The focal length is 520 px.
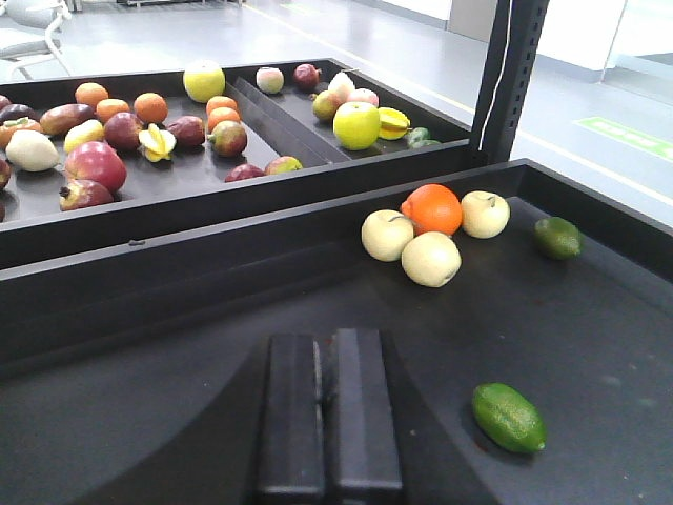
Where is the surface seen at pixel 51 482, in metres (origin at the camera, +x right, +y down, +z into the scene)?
(-0.256, 0.238, 0.489)

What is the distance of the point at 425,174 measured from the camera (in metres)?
1.058

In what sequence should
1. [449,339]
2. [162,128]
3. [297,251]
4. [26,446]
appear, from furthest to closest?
[162,128] → [297,251] → [449,339] → [26,446]

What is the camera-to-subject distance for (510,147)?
3.311 feet

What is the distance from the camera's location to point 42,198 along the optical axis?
3.064 ft

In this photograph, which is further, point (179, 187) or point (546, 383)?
point (179, 187)

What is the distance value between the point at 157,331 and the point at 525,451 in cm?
45.0

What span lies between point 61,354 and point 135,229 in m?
0.234

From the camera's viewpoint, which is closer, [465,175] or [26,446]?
[26,446]

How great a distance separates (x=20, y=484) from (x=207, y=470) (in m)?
0.535

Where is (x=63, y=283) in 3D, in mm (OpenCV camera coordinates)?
(-335, 70, 671)

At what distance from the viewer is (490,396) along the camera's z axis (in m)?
0.548

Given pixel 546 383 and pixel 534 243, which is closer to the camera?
pixel 546 383

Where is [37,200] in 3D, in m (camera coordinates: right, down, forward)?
(-0.508, -0.051, 0.925)

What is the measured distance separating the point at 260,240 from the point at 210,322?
16.0cm

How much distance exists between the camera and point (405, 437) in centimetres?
8.4

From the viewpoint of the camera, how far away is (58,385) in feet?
1.927

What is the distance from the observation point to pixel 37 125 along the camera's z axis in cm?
106.5

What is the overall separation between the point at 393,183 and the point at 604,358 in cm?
49.5

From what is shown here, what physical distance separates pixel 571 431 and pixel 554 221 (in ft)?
1.238

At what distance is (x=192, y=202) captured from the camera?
0.834 m

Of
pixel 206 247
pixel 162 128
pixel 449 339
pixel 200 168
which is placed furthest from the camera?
pixel 162 128

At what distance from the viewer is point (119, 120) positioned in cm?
108.1
